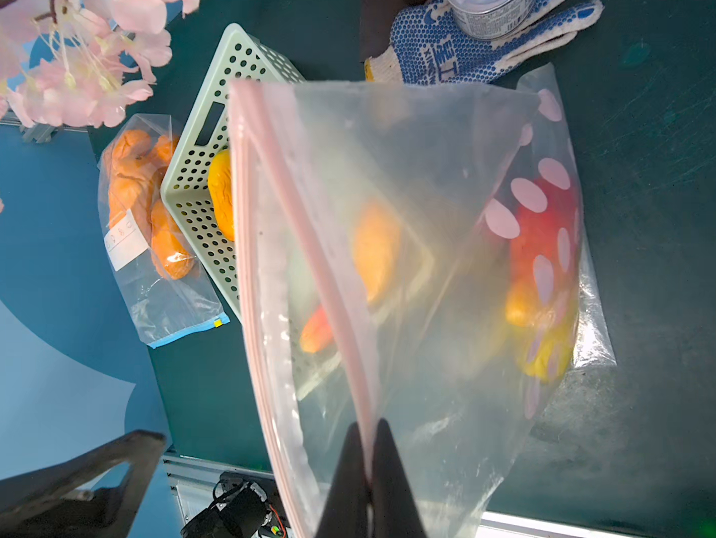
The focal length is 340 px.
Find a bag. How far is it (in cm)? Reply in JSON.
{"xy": [167, 291], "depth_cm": 53.6}
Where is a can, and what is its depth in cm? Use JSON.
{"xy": [486, 20], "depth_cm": 28.1}
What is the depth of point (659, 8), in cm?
26.0
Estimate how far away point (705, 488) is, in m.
0.29
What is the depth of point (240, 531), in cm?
53.9
